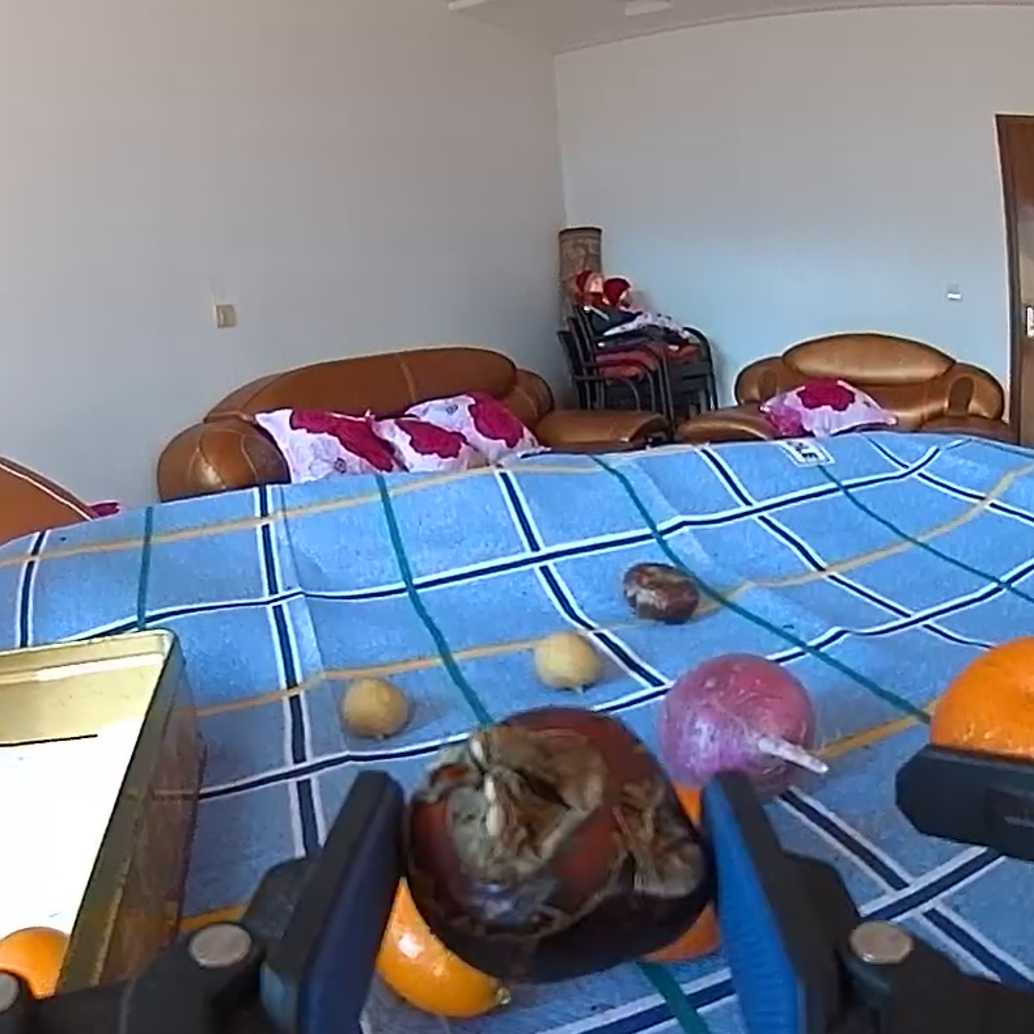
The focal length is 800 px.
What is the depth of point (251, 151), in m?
2.691
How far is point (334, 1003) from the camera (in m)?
0.078
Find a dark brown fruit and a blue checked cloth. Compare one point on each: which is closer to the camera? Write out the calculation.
Dark brown fruit: at (555, 847), depth ≈ 10.2 cm
Blue checked cloth: at (902, 533), depth ≈ 49.5 cm
Comparison: 10.2 < 49.5
Answer: dark brown fruit
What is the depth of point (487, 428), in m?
3.129
